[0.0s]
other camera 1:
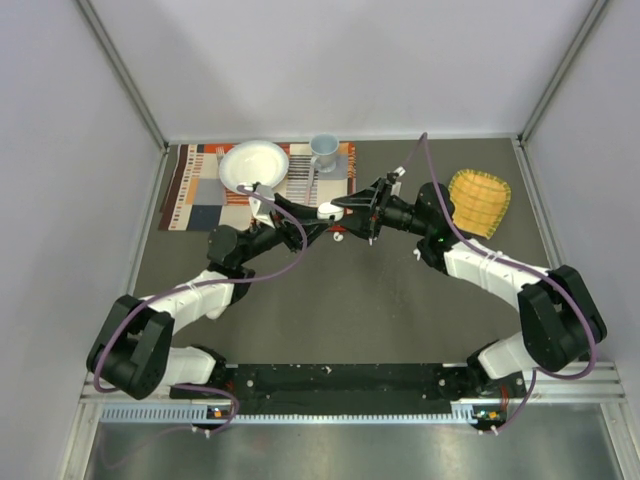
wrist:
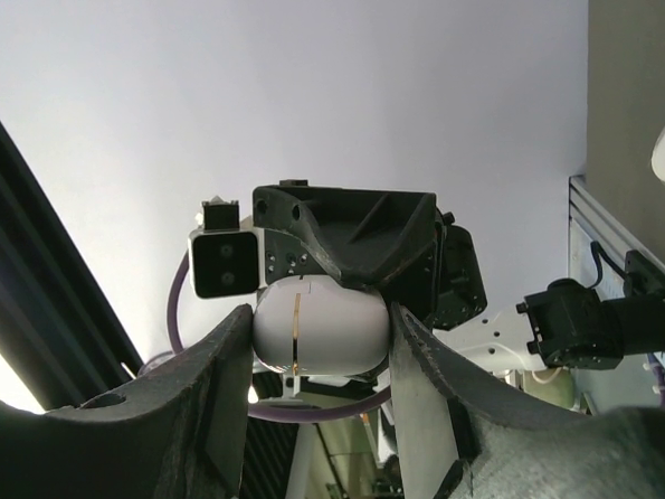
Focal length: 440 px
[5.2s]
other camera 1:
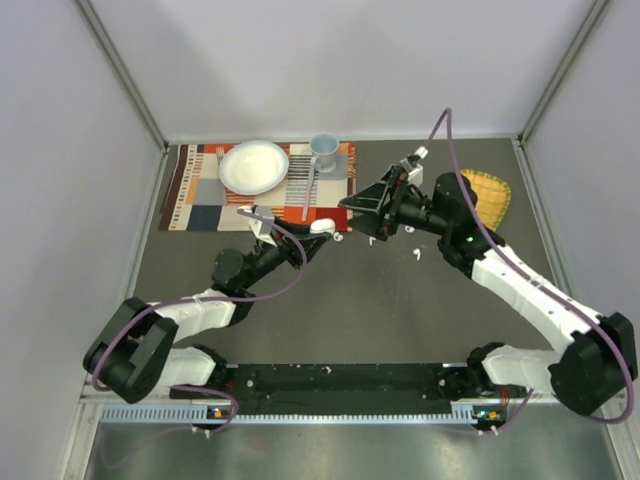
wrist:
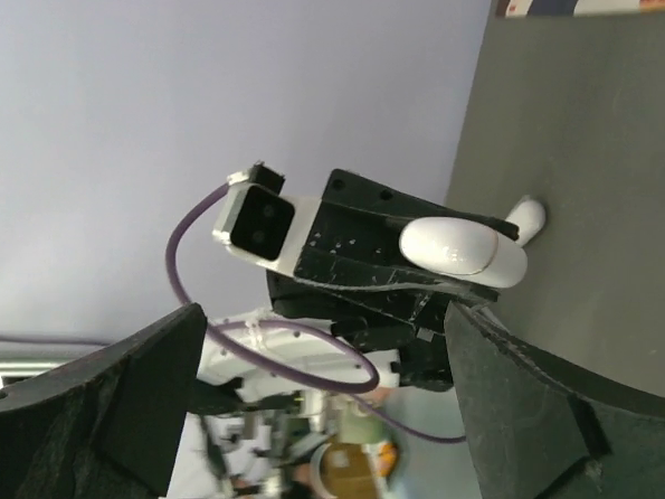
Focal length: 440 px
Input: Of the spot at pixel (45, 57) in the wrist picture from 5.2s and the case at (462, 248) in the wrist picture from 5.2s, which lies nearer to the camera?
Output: the case at (462, 248) in the wrist picture from 5.2s
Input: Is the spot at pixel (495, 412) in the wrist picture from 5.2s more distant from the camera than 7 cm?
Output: yes
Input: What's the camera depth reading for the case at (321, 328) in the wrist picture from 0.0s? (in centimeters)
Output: roughly 13.5 cm
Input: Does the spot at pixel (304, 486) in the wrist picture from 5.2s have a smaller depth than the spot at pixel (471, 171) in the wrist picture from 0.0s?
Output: no
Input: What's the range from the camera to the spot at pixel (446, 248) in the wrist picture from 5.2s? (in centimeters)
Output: roughly 17.7 cm
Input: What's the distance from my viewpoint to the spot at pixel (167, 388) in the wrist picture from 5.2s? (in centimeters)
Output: roughly 11.3 cm
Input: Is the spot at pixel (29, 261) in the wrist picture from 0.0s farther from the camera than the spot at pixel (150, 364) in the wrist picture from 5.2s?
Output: yes
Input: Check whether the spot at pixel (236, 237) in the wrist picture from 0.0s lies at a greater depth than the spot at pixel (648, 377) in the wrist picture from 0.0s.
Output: no
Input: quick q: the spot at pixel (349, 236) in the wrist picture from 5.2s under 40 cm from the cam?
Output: yes
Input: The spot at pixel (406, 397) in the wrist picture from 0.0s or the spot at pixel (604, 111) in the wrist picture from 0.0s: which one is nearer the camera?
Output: the spot at pixel (406, 397) in the wrist picture from 0.0s
